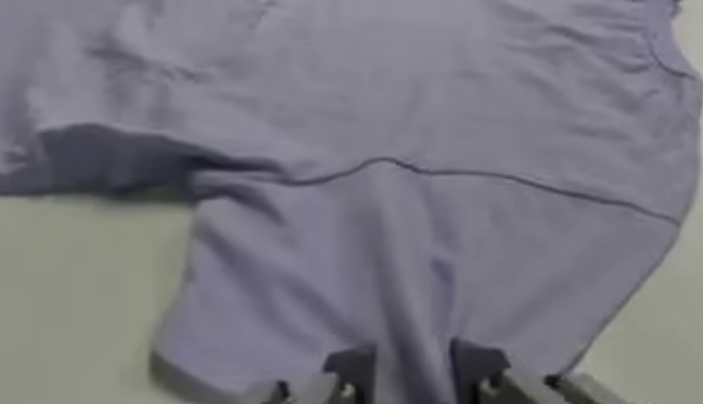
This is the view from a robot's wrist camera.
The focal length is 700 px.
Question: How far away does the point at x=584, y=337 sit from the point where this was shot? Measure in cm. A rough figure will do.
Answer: about 27 cm

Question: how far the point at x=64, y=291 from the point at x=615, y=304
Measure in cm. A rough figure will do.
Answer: about 23 cm

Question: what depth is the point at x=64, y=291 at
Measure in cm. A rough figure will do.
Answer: about 30 cm

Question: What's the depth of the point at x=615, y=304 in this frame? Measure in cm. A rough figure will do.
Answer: about 29 cm

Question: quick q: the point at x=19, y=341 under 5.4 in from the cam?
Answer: no

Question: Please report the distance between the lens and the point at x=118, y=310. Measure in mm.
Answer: about 293 mm

